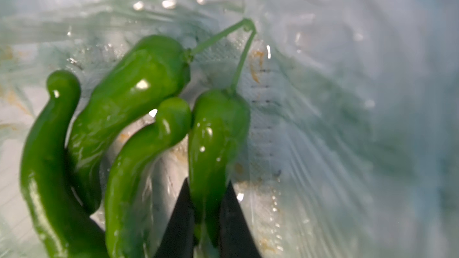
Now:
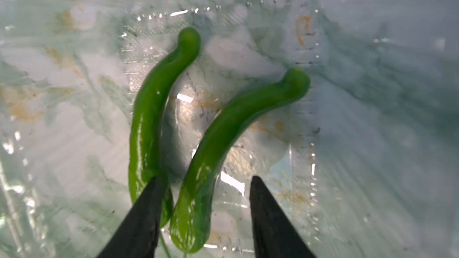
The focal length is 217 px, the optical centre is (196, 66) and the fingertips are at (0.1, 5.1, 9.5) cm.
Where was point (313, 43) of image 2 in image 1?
[269, 80]
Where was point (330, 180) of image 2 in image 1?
[296, 226]
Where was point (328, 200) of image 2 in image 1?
[294, 248]
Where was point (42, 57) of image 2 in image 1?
out of view
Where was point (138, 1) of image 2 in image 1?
[80, 32]
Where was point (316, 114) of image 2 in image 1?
[276, 156]
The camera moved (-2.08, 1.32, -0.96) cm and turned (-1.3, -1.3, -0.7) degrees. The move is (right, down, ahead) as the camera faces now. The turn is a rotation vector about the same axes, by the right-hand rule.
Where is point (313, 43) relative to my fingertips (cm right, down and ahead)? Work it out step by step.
Match in image 1: (269, 80)
Lens distortion: small
With the camera's turn undone = (269, 80) rotated by (1.3, 1.3, 0.7) degrees = (274, 76)
Shift in x = 274 - 313 = -39 px
Pixels from centre = 274 - 196 = 78 px
Depth = (focal length * move right - pixels from centre * move ahead) / shift = (217 * (-2.08) - 78 * (-0.96)) / (-39) = (-451.36 - (-74.88)) / (-39) = -376.48 / (-39) = 9.7 cm
Right of the camera = (x - centre x) * depth / focal length = (313 - 196) * 9.7 / 217 = 5.2 cm
Down from the camera = (y - centre y) * depth / focal length = (43 - 66) * 9.7 / 217 = -1.0 cm
From the fingertips = (right, down, depth) - fingertips = (5.2, -1.0, 9.7) - (0.1, 5.1, 9.5) = (5.1, -6.1, 0.2) cm
Would the fingertips close on that exact spot? no
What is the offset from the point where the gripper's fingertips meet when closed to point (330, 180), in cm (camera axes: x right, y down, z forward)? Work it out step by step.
Match in image 1: (296, 226)
Lens distortion: small
With the camera's turn undone = (296, 226) rotated by (1.3, 1.3, 0.7) degrees = (298, 221)
Shift in y = 221 - 180 = 41 px
Pixels from centre = 221 - 66 = 155 px
Depth = (focal length * move down - pixels from centre * move ahead) / shift = (217 * 1.32 - 155 * (-0.96)) / 41 = (286.44 - (-148.8)) / 41 = 435.24 / 41 = 10.6 cm
Right of the camera: about 6.5 cm
Down from the camera: about 5.2 cm
From the fingertips = (right, down, depth) - fingertips = (6.5, 5.2, 10.6) - (0.1, 5.1, 9.5) = (6.4, 0.1, 1.1) cm
Would the fingertips close on that exact spot? no
